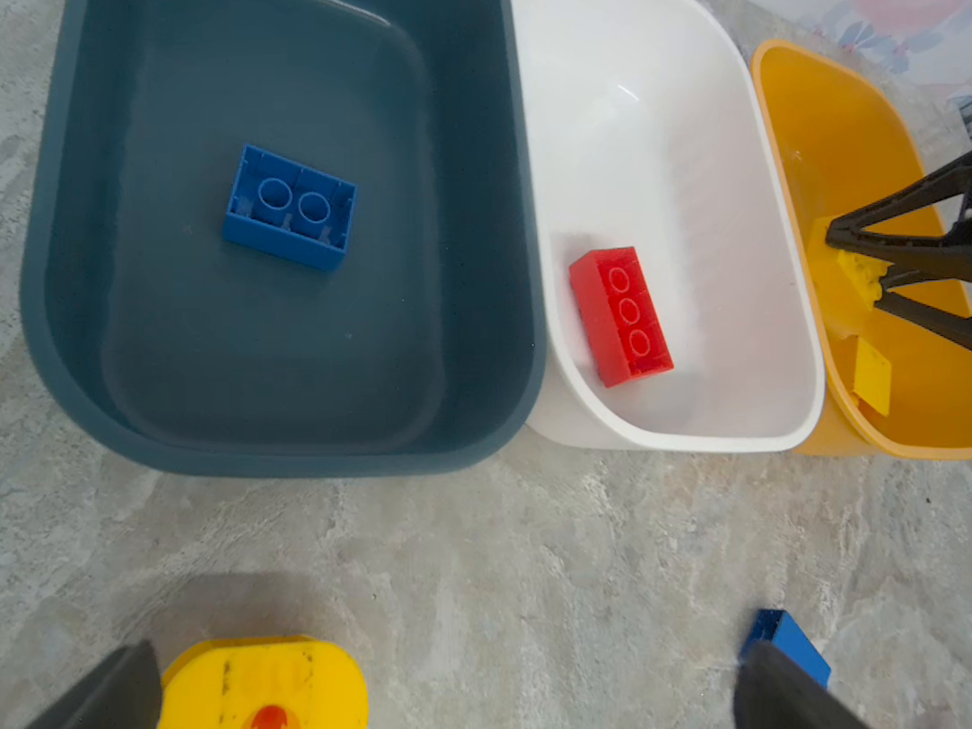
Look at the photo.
Input: If objects in the photo were listed from top to bottom, which of the blue brick at (x=289, y=211) or the rounded yellow lego at (x=265, y=705) would come later?
Output: the rounded yellow lego
Input: To come at the rounded yellow lego at (x=265, y=705) from its side facing away from the gripper, should you approach it from its right or left, in the camera's view?
Output: left
Input: Measured horizontally, which side edge of the photo is a longer distance from the rounded yellow lego at (x=265, y=705): left or right?
Output: right
